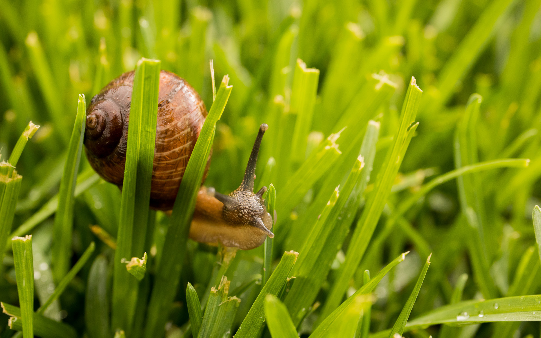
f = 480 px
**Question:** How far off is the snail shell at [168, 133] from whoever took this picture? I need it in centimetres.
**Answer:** roughly 7.7 centimetres

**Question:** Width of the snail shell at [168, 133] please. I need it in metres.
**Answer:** roughly 0.018 metres

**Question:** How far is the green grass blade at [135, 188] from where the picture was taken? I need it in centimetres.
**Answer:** roughly 7.5 centimetres

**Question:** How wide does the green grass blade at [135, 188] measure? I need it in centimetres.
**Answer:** roughly 0.4 centimetres

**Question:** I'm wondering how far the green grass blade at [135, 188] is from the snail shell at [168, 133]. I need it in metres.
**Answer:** roughly 0.010 metres

